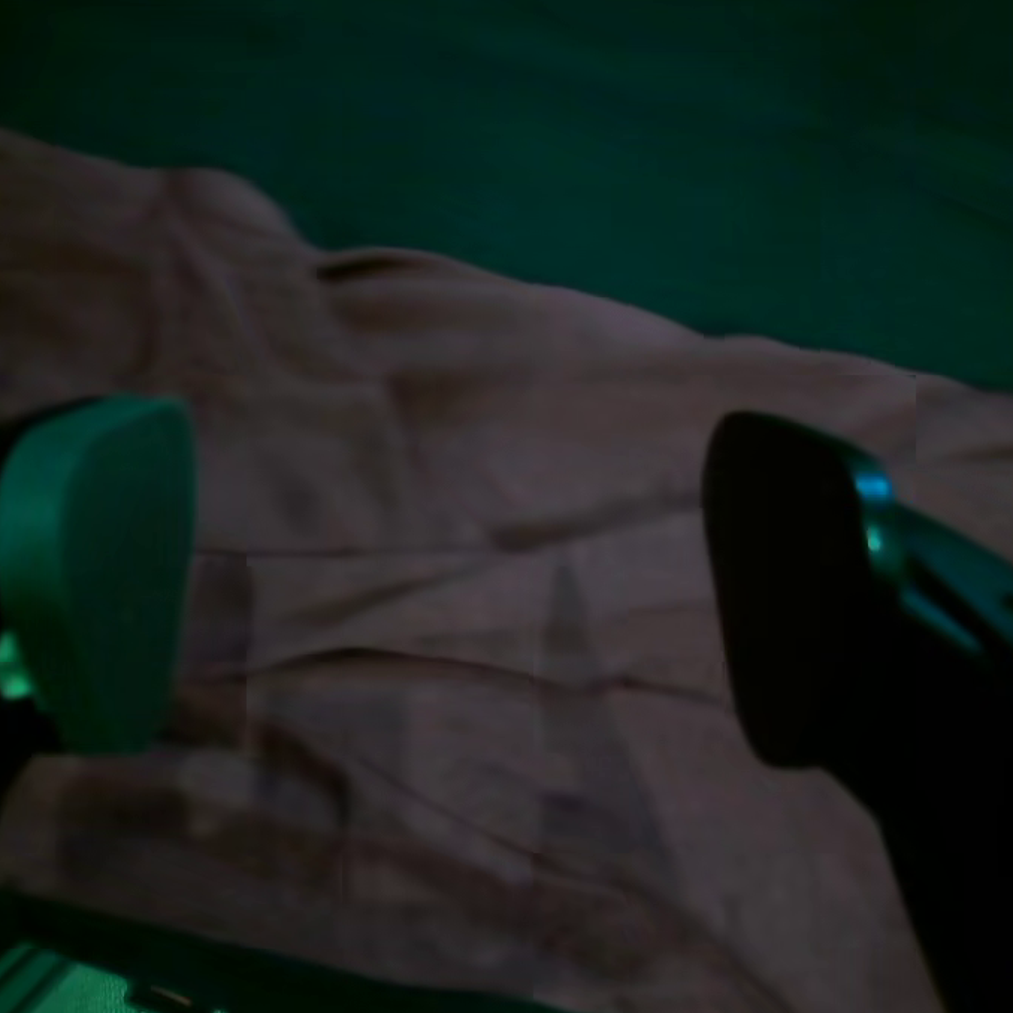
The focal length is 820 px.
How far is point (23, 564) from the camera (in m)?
0.069
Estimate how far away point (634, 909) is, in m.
0.219
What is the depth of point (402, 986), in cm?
22.3
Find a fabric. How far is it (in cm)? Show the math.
Position in the image: (434, 801)
Edge pixels: (200, 935), (385, 250)
Apparent span = sqrt((385 - 200)^2 + (935 - 250)^2) = 710 px
Physical span: about 19.2 cm
Distance = focal length * physical span / apparent span = 820 * 19.2 / 710 = 22.2 cm
